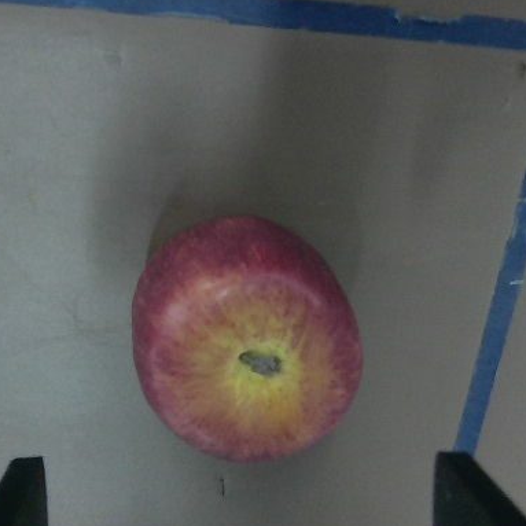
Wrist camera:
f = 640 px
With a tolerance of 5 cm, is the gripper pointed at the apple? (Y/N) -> Y
